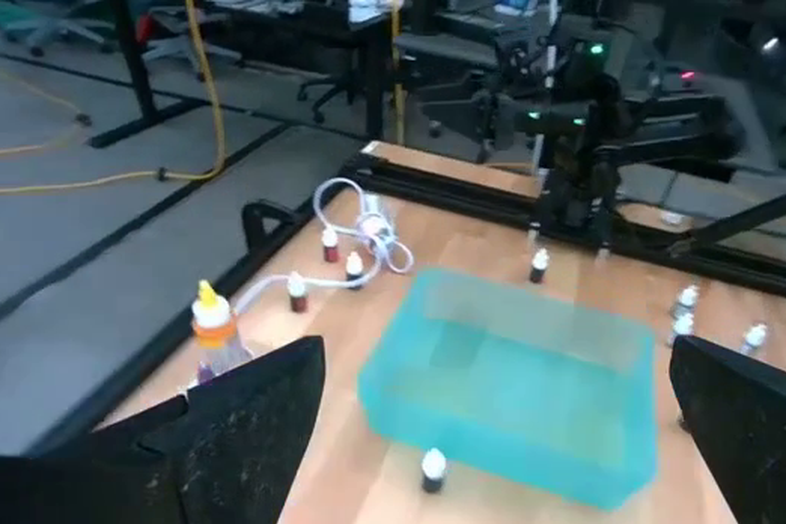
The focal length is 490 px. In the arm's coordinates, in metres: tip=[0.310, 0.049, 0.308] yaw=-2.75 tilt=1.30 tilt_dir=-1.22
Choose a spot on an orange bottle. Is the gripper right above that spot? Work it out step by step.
Orange bottle: pixel (213, 325)
Where the gripper would land: below the picture
Gap right in the picture: about -0.191 m
Gap up in the picture: about 0.234 m
Picture right, in the arm's axes = (cos(yaw), sin(yaw)) = (cos(-2.75), sin(-2.75)) = (-0.924, -0.382)
Picture up, in the arm's axes = (-sin(yaw), cos(yaw)) = (0.382, -0.924)
Move = gap right * picture right + gap up * picture up = -0.191 * (-0.924, -0.382) + 0.234 * (0.382, -0.924) = (0.266, -0.143) m
Goal = tip + move = (0.310, 0.049) + (0.266, -0.143) = (0.576, -0.094) m
Distance to move = sqrt(0.266^2 + (-0.143)^2) = 0.302 m
Lined up (within 0.02 m)? 0.302 >= 0.02, so no
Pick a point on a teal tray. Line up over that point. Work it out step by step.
Teal tray: pixel (508, 383)
Where the gripper would land: below the picture
Gap right in the picture: about 0.083 m
Gap up in the picture: about 0.273 m
Picture right, in the arm's axes = (cos(yaw), sin(yaw)) = (cos(-2.75), sin(-2.75)) = (-0.924, -0.382)
Picture up, in the arm's axes = (-sin(yaw), cos(yaw)) = (0.382, -0.924)
Move = gap right * picture right + gap up * picture up = 0.083 * (-0.924, -0.382) + 0.273 * (0.382, -0.924) = (0.028, -0.284) m
Goal = tip + move = (0.310, 0.049) + (0.028, -0.284) = (0.338, -0.235) m
Distance to move = sqrt(0.028^2 + (-0.284)^2) = 0.285 m
Lined up already (within 0.02 m)? 0.285 >= 0.02, so no
